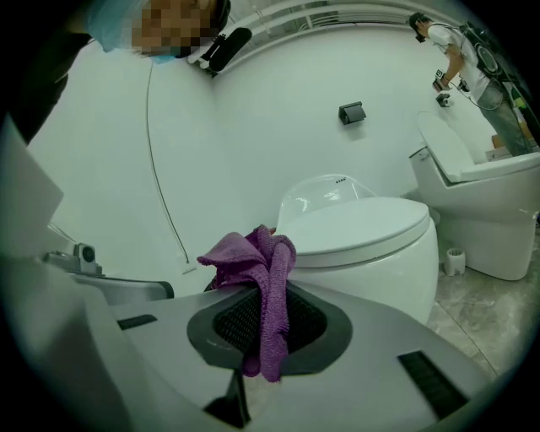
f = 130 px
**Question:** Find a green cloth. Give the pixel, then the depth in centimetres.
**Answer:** I can't tell, because I don't see any green cloth.

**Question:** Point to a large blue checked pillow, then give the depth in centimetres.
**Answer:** I don't see the large blue checked pillow anywhere in the frame.

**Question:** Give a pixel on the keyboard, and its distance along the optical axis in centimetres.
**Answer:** I don't see a keyboard.

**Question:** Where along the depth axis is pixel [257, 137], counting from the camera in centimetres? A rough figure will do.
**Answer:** Roughly 103 cm.

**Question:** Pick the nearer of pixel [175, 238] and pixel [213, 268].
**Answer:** Pixel [175, 238].

